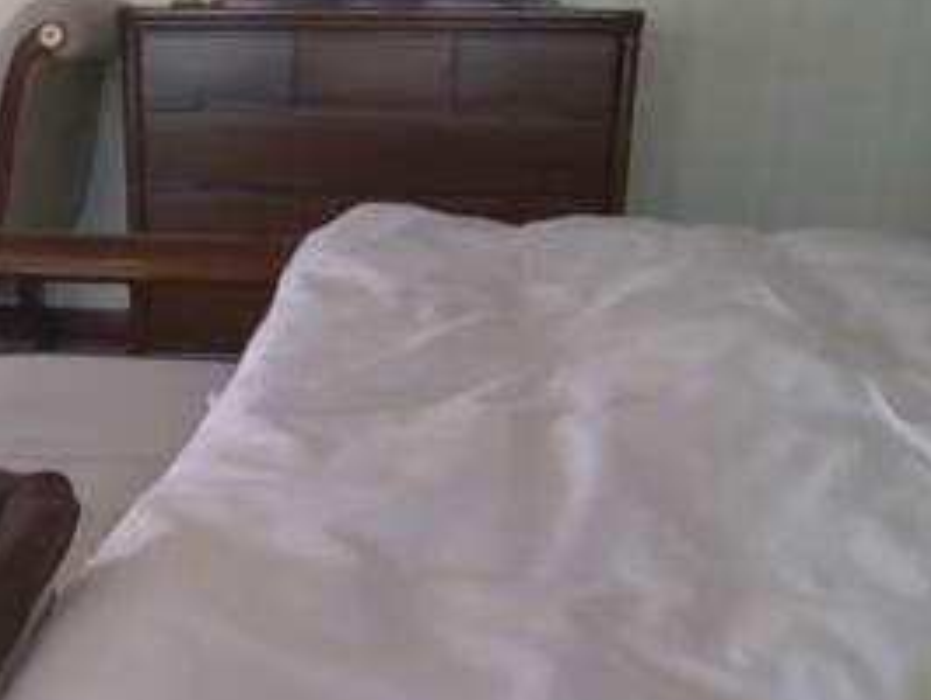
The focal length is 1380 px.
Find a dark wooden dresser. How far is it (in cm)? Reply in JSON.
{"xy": [278, 113], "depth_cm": 302.0}
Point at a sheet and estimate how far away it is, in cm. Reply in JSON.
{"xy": [572, 540], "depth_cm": 67.6}
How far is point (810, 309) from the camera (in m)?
1.165
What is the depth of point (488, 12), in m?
2.919
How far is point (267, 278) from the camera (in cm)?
172.9
